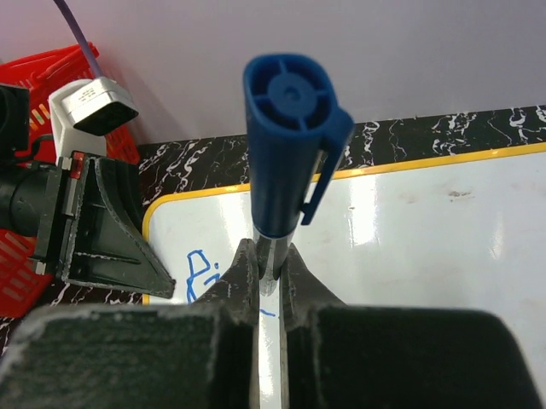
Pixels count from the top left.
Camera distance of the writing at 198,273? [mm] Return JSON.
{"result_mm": 248}
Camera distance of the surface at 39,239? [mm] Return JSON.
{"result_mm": 246}
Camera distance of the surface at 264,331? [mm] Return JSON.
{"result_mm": 230}
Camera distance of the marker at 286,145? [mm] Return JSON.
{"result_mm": 50}
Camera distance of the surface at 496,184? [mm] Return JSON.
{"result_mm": 193}
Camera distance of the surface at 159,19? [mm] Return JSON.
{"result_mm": 553}
